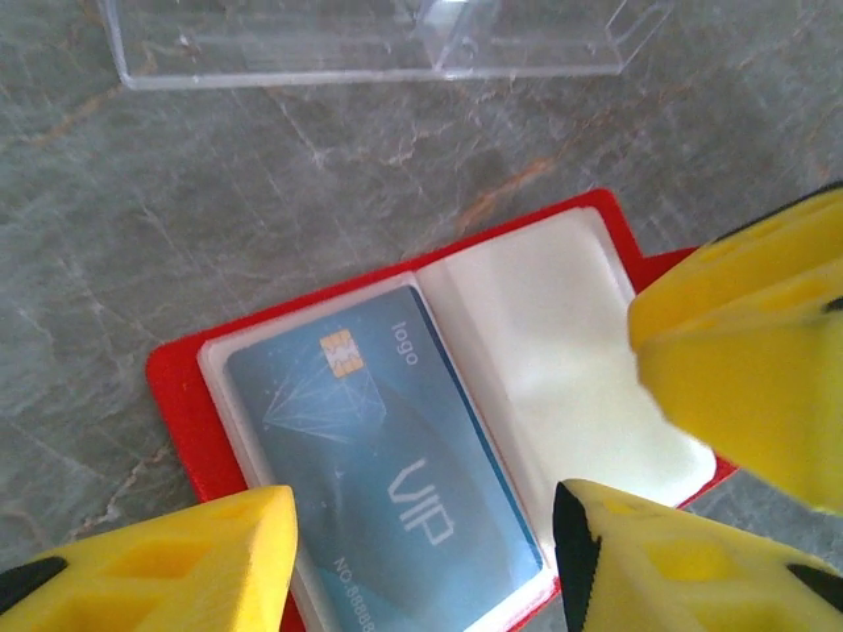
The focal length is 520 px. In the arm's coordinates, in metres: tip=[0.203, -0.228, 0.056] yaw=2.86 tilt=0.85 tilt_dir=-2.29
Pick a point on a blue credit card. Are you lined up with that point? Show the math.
Blue credit card: pixel (416, 539)
Going straight down, the gripper lands at: (358, 500)
Offset right in the picture ≈ 0.015 m
Offset up in the picture ≈ -0.009 m
Picture right, in the arm's axes = (cos(yaw), sin(yaw)) = (cos(2.86), sin(2.86)) = (-0.961, 0.278)
Picture up, in the arm's axes = (-sin(yaw), cos(yaw)) = (-0.278, -0.961)
Move = offset right × picture right + offset up × picture up = 0.015 × (-0.961, 0.278) + (-0.009) × (-0.278, -0.961) = (-0.012, 0.013) m
Target = tip + move = (0.203, -0.228) + (-0.012, 0.013) = (0.191, -0.215) m
Length of the move = √((-0.012)² + 0.013²) = 0.018 m
Lined up (within 0.02 m)? 0.018 < 0.02, so yes
